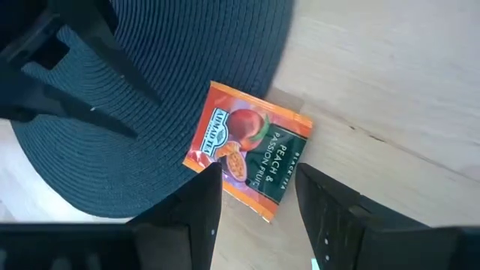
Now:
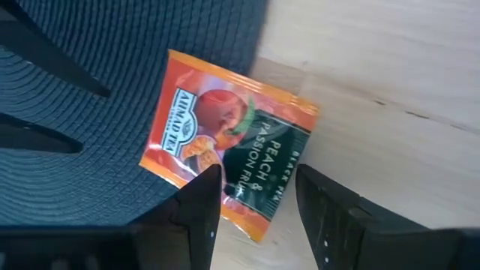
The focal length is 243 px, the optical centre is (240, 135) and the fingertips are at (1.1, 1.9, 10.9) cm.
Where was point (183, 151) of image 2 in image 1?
[216, 153]
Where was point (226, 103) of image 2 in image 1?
[250, 118]
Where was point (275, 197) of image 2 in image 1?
[282, 186]
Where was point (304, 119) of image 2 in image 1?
[303, 130]
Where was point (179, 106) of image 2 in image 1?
[216, 120]
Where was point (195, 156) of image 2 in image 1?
[225, 156]
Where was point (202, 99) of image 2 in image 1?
[232, 115]
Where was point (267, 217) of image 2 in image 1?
[276, 201]
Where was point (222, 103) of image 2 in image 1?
[246, 118]
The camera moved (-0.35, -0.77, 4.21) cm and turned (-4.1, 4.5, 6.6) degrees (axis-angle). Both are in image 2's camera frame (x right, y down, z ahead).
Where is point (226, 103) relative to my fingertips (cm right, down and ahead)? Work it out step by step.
In image 1: (250, 118)
Lens distortion: small
Corrected for the turn = (250, 118) rotated by (4.1, -4.5, -6.6) degrees = (228, 100)
Shift in y = 100 − 103 = -3 px, too small to triangulate
Depth ≈ 10.3 cm
Right of the camera = (x − centre x) × depth / focal length = (226 − 240) × 10.3 / 243 = -0.6 cm
Down from the camera = (y − centre y) × depth / focal length = (103 − 135) × 10.3 / 243 = -1.4 cm
From the fingertips = (right, down, depth) − fingertips = (-0.6, -1.4, 10.3) − (1.1, 1.9, 10.9) = (-1.7, -3.3, -0.6) cm
Between the fingers? no
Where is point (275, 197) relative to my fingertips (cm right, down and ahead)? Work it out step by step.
In image 1: (282, 186)
Lens distortion: small
Corrected for the turn = (282, 186) rotated by (4.1, -4.5, -6.6) degrees = (267, 164)
Shift in y = 164 − 197 = -33 px
Pixels from centre = 164 − 135 = 29 px
Depth = (focal length × move down − pixels from centre × move ahead) / shift = (243 × (-0.77) − 29 × 4.21) / (-33) = (-187.11 − 122.09) / (-33) = -309.2 / (-33) = 9.4 cm
Right of the camera = (x − centre x) × depth / focal length = (275 − 240) × 9.4 / 243 = 1.4 cm
Down from the camera = (y − centre y) × depth / focal length = (197 − 135) × 9.4 / 243 = 2.4 cm
From the fingertips = (right, down, depth) − fingertips = (1.4, 2.4, 9.4) − (1.1, 1.9, 10.9) = (0.3, 0.5, -1.5) cm
Between the fingers? yes
